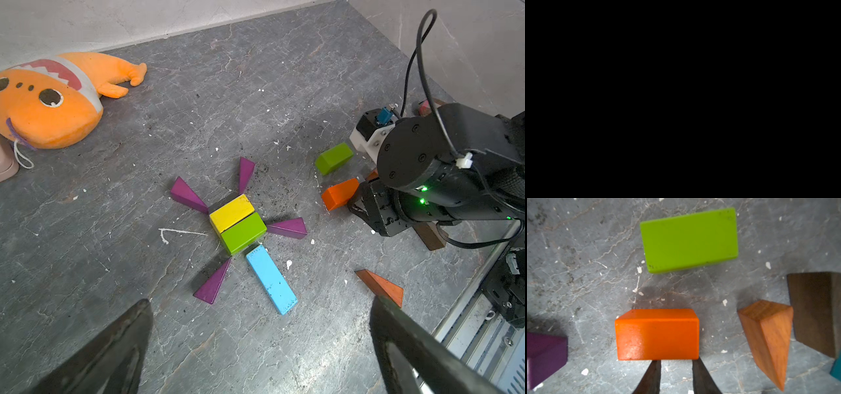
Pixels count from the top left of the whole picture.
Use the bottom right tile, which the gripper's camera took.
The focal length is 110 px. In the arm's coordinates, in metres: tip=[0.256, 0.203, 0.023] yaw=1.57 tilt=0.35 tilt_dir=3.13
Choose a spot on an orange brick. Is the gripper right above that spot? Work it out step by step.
Orange brick: at (657, 334)
Spot straight below the gripper: (678, 348)
Error right in the image ≈ -0.015 m
Error up in the image ≈ 0.028 m
Image right, in the arm's axes = (cos(yaw), sin(yaw)) = (cos(1.57), sin(1.57)) = (0.001, 1.000)
Image up, in the arm's axes = (-sin(yaw), cos(yaw)) = (-1.000, 0.001)
Move = error right × image right + error up × image up = -0.015 × (0.001, 1.000) + 0.028 × (-1.000, 0.001) = (-0.028, -0.015) m
Target = tip + move = (0.256, 0.203) + (-0.028, -0.015) = (0.228, 0.188) m
Length of the move = √((-0.028)² + (-0.015)²) = 0.032 m
Lined up (within 0.02 m)? 0.032 ≥ 0.02, so no
